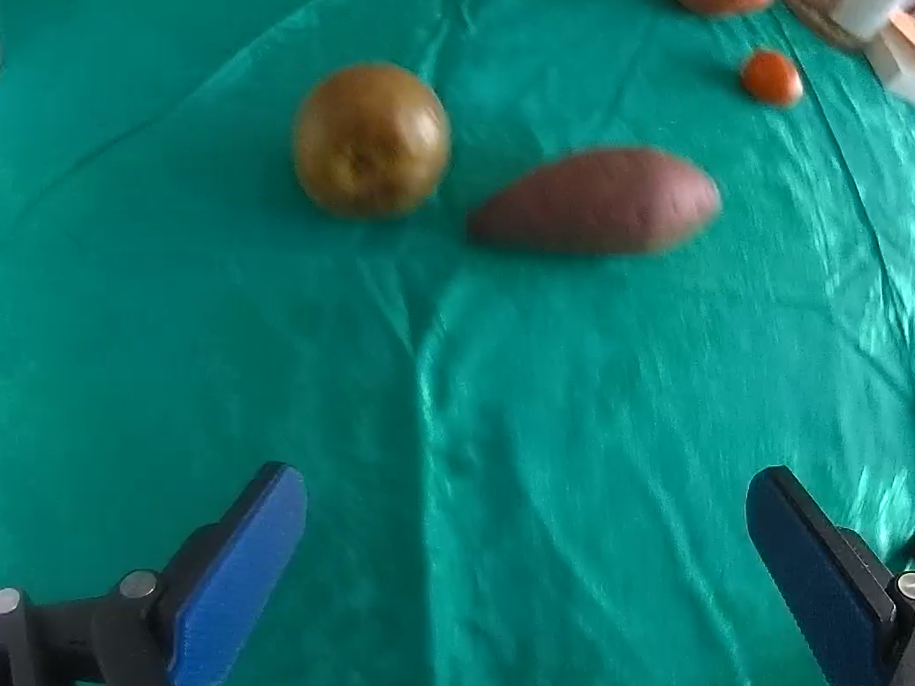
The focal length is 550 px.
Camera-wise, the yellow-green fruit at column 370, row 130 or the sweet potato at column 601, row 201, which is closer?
yellow-green fruit
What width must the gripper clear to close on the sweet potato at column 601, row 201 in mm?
33
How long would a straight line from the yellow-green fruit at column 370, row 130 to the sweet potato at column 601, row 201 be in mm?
72
